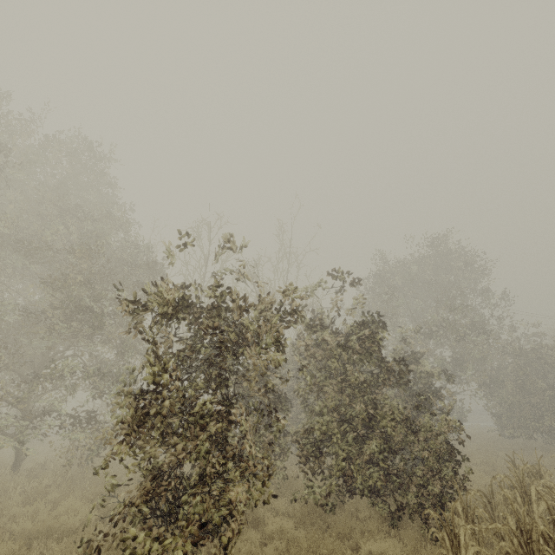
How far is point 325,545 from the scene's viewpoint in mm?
5277

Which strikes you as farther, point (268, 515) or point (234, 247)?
point (268, 515)

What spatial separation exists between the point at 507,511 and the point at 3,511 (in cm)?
1248

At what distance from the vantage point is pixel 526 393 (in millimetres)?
16109

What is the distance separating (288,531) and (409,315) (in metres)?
16.1

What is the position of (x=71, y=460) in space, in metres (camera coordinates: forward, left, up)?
(10.16, 7.54, -6.72)

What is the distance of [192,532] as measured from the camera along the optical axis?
11.4 ft

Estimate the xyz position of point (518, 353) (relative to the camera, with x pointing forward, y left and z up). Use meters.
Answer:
(16.56, -14.36, -4.53)

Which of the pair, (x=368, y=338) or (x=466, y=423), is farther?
(x=466, y=423)

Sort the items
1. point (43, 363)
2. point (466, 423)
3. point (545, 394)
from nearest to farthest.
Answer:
point (43, 363) → point (545, 394) → point (466, 423)

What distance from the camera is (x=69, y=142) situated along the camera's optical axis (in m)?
14.4

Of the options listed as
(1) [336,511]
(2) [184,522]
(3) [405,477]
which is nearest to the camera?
(2) [184,522]

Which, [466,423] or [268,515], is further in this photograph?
[466,423]

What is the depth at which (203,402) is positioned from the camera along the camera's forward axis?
427 cm

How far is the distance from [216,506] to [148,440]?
1465mm

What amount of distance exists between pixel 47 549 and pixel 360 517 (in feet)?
23.1

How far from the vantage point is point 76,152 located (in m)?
14.3

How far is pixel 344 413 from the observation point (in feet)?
25.2

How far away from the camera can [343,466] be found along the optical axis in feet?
20.6

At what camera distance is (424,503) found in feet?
20.4

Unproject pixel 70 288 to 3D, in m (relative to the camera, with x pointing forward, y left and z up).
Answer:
(9.59, 7.14, -0.37)

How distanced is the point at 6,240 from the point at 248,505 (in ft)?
41.2
